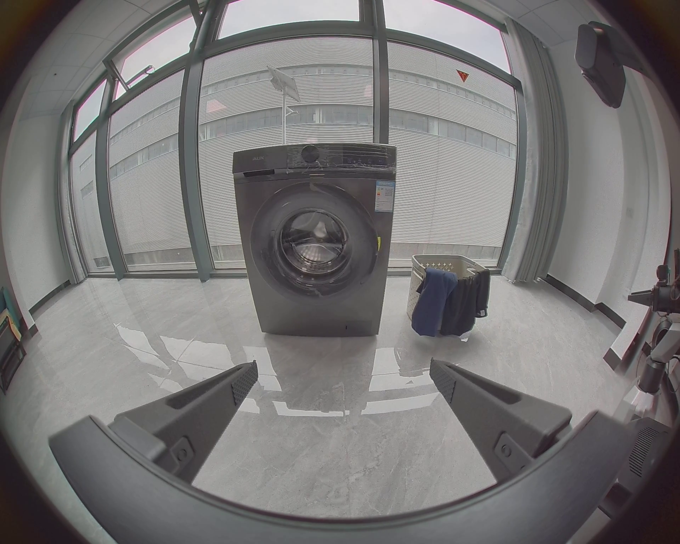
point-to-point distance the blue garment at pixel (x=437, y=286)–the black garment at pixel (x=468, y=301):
219 millimeters
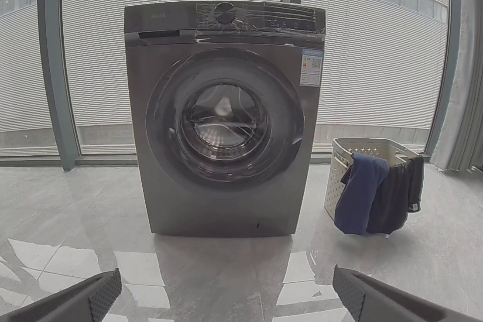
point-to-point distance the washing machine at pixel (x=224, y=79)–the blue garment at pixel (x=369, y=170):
600 millimeters
